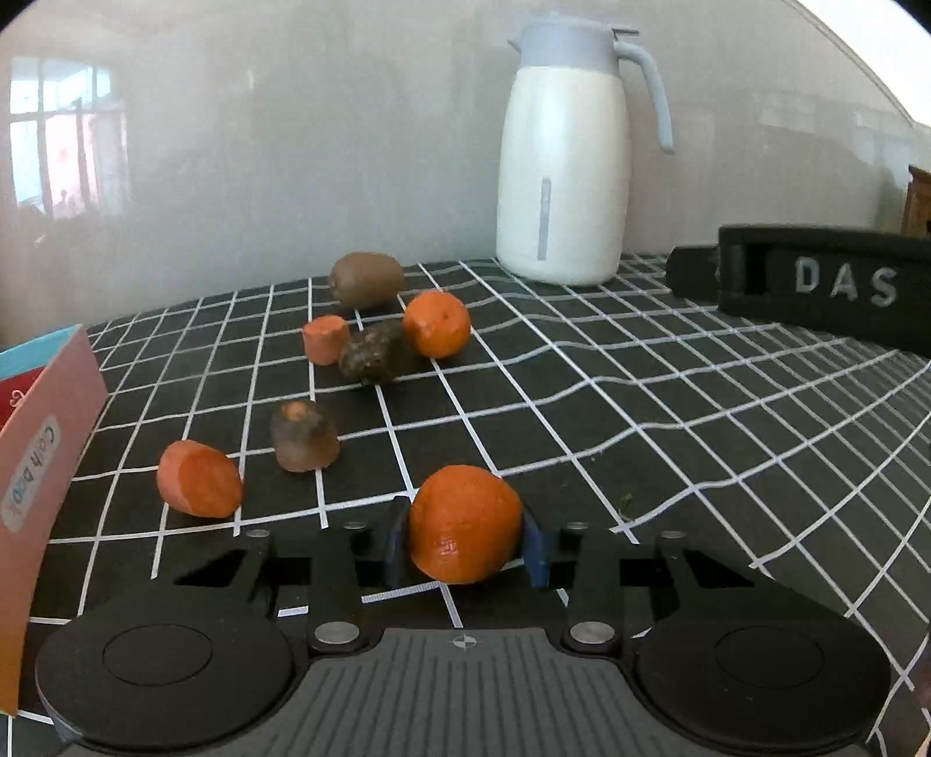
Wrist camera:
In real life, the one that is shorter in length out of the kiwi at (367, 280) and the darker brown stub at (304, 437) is the darker brown stub.
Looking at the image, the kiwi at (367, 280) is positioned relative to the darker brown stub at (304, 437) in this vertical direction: up.
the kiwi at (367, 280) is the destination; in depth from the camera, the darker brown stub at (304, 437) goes farther
